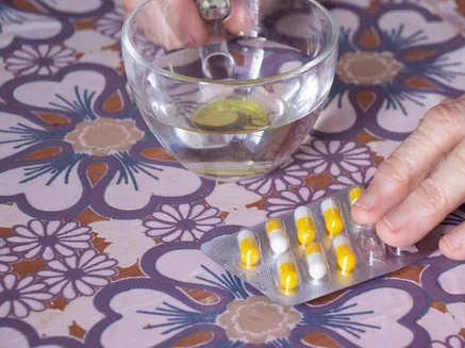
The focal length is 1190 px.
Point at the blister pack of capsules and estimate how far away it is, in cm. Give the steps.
Pixel: (312, 250)
Endpoints: (210, 257), (437, 242)
Apparent span = sqrt((437 - 210)**2 + (257 - 242)**2) = 227 px
Actual span ~ 9.8 cm
Distance = focal length * actual span / apparent span = 1190 * 9.8 / 227 = 51.4 cm
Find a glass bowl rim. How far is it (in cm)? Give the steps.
Pixel: (232, 81)
Endpoints: (121, 40), (338, 36)
Apparent span = sqrt((338 - 121)**2 + (40 - 36)**2) = 217 px
Actual span ~ 9.8 cm
Distance = focal length * actual span / apparent span = 1190 * 9.8 / 217 = 53.7 cm
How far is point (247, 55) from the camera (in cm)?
61.4
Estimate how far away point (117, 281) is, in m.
0.50
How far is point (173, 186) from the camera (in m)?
0.55
